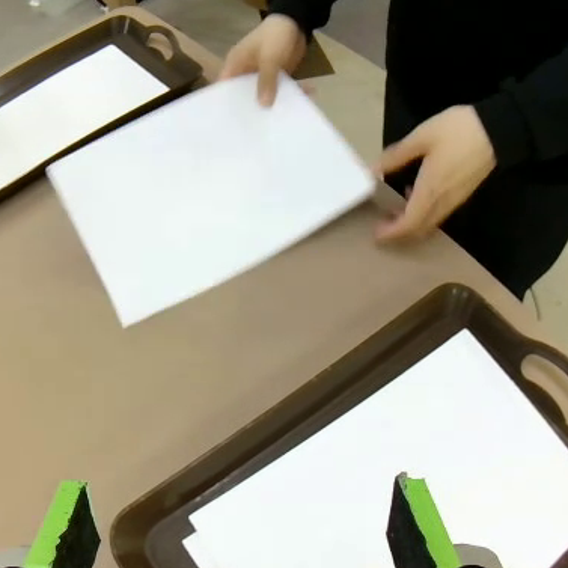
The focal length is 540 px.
What's the z-distance of the sheet located at (198, 190) from the camera?
56.0 cm
Sanity check: how long is the sheet located at (198, 190) really?
29.2 cm
Estimate how far the sheet located at (198, 190) lies from the dark tray located at (151, 529) in the physical scene.
34.0 cm
Give me the depth of the dark tray located at (151, 529).
42.8 cm
